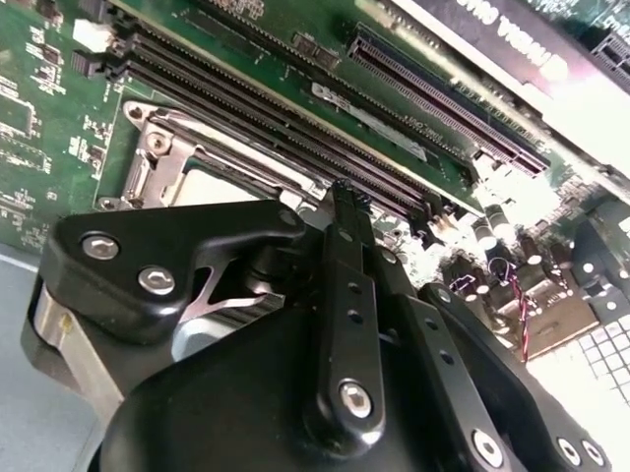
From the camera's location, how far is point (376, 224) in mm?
186

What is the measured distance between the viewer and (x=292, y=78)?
12.4 centimetres

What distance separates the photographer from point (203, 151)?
0.161m

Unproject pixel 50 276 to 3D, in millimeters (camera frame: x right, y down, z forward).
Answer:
(-47, 8, 70)

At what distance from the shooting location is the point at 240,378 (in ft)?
0.212

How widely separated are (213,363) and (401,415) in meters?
0.035

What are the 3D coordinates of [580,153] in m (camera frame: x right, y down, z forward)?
(0.054, -0.016, 0.078)

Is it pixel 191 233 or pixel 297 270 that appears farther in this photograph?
pixel 297 270

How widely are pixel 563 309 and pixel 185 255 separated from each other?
18.3cm

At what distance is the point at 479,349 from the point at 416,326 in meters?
0.024

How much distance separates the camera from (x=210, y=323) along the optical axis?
0.820 feet

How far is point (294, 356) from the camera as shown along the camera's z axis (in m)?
0.074

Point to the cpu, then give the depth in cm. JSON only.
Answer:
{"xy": [210, 187], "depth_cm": 16.7}

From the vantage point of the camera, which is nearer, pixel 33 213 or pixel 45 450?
pixel 45 450

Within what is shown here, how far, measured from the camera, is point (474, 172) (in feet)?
0.508

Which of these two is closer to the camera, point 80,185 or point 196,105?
point 196,105

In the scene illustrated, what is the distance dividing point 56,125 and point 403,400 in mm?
169

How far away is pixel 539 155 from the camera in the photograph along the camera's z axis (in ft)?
0.484
